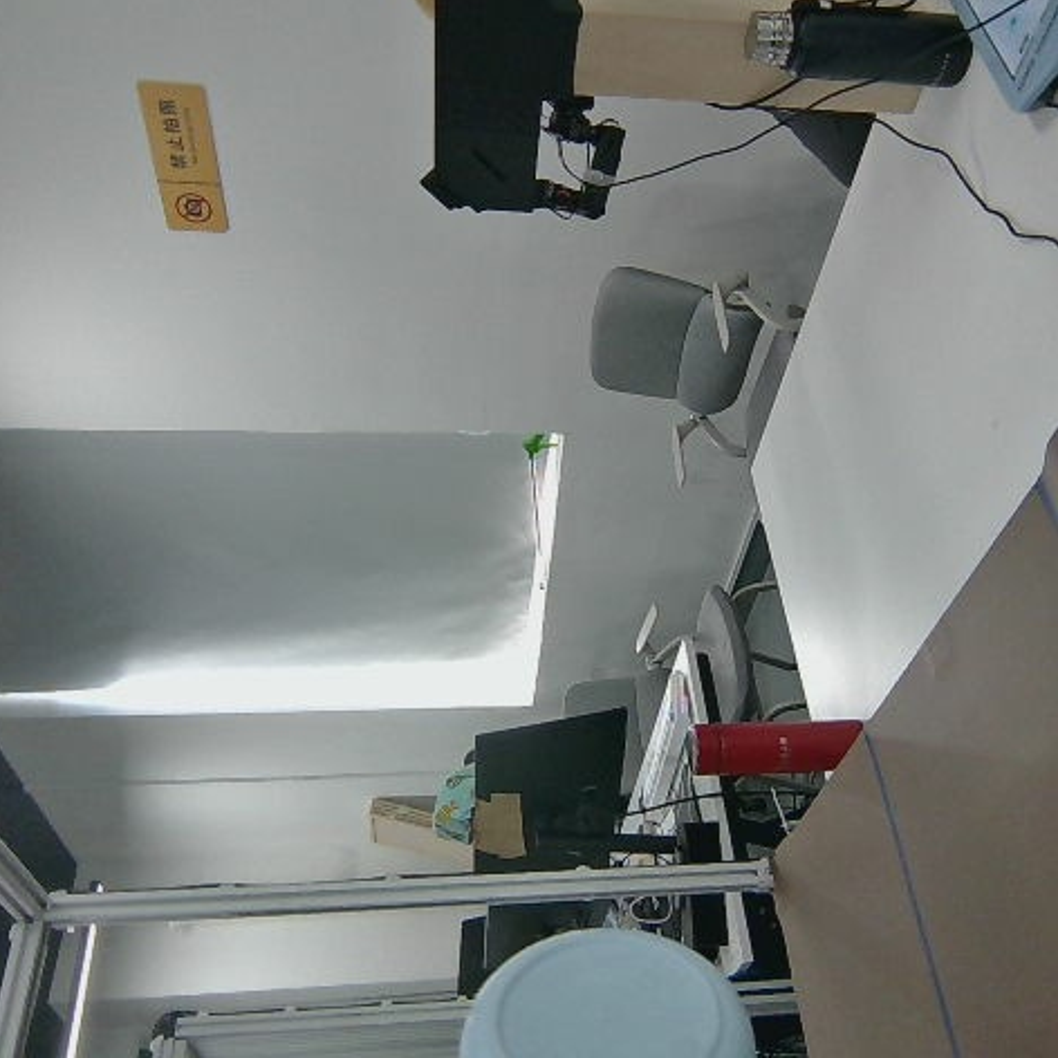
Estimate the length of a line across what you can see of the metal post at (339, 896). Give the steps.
True size ≈ 89.7 cm
Edges: (45, 910), (771, 877)
Size in the image = √((771 - 45)² + (910 - 877)²) = 727 px
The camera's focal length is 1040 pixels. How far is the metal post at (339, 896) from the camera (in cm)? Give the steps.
Distance = focal length · true size / size in the image = 1040 · 89.7 / 727 = 128.3 cm
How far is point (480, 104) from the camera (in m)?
1.135
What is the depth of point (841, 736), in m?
1.304
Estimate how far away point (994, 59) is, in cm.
96.4
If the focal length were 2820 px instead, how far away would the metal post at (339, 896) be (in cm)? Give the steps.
Distance = focal length · true size / size in the image = 2820 · 89.7 / 727 = 347.9 cm
